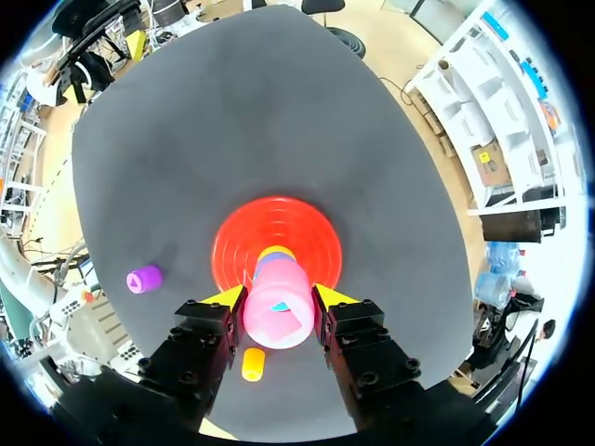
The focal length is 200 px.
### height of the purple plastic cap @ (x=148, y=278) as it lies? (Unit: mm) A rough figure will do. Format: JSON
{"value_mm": 54}

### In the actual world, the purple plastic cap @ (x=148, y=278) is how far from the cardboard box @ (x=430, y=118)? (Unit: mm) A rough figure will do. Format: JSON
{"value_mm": 1713}

